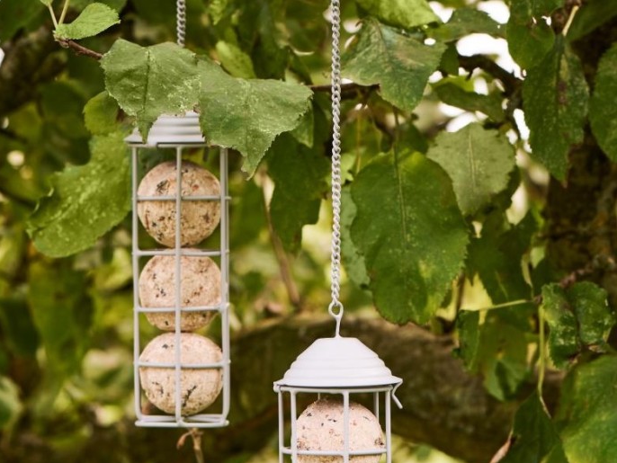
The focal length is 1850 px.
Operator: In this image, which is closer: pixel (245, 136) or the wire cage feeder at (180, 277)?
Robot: pixel (245, 136)
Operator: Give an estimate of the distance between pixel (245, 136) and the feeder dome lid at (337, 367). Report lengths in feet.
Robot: about 0.6 feet
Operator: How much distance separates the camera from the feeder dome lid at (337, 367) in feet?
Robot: about 4.0 feet
